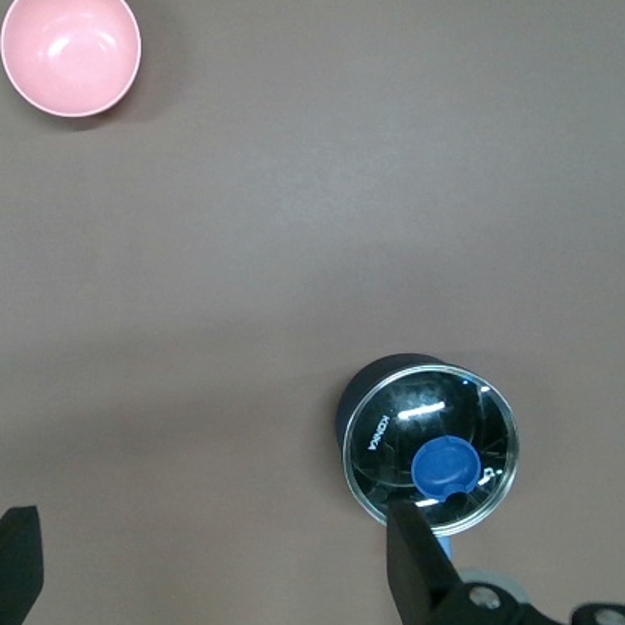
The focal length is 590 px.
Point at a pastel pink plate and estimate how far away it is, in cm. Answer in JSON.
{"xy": [70, 32], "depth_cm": 60.7}
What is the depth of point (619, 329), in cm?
64.1
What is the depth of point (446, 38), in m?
0.61
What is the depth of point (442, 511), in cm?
57.4
